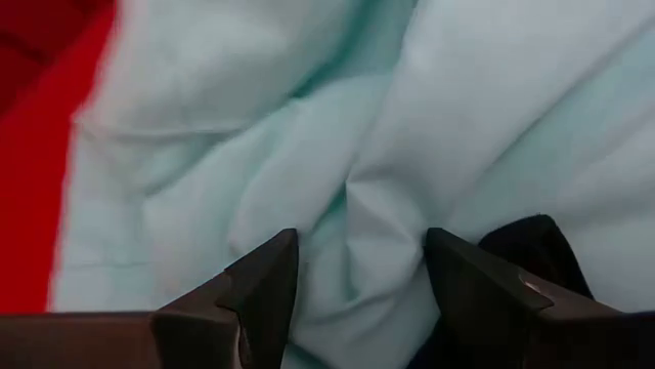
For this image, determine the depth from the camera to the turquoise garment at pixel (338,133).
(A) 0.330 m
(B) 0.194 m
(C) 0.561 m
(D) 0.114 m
(D)

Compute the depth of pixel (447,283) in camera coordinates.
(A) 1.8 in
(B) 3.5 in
(B)

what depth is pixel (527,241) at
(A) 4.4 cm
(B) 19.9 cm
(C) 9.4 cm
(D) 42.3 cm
(C)

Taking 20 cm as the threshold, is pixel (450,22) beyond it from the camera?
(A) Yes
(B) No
(B)

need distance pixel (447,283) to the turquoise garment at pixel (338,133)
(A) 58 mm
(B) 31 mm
(A)

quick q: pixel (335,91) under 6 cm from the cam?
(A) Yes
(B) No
(B)

